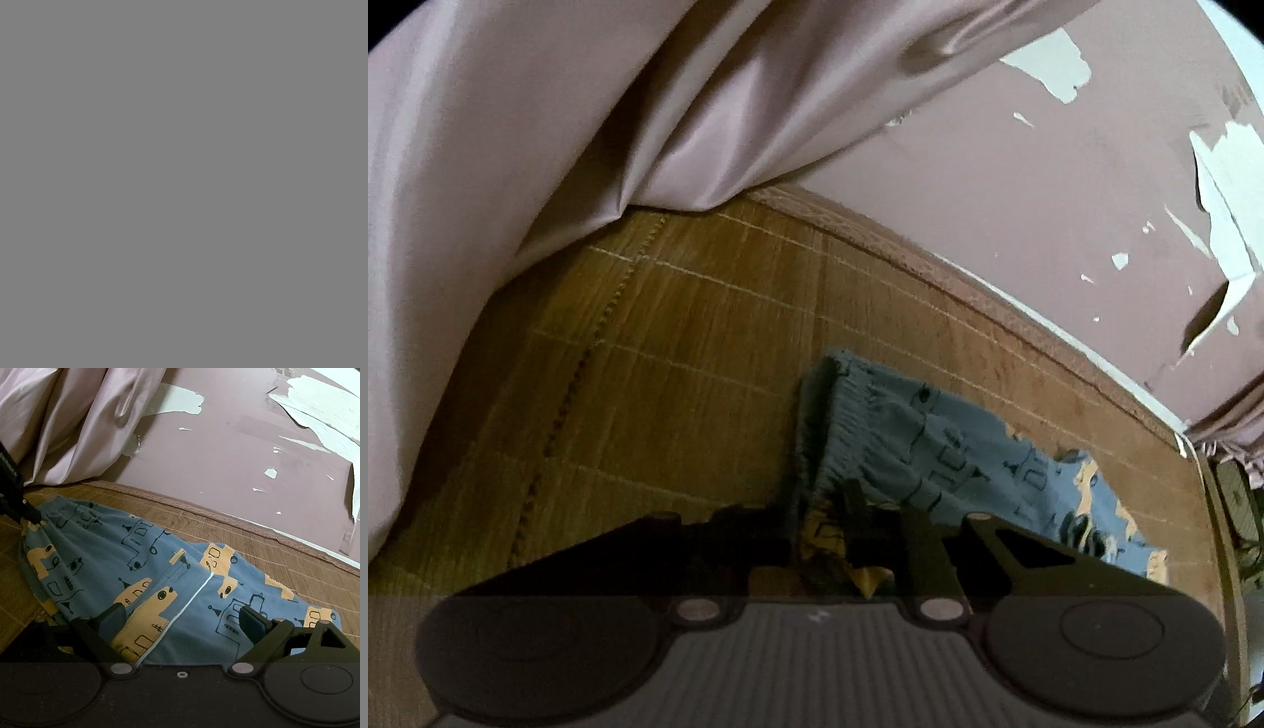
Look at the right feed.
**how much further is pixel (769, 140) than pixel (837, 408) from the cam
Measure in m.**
0.032 meters.

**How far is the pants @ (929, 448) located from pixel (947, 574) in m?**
0.142 meters.

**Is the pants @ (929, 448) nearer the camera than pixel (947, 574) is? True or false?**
False.

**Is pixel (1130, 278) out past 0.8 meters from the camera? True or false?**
False.

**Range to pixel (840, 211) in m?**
0.313 meters.

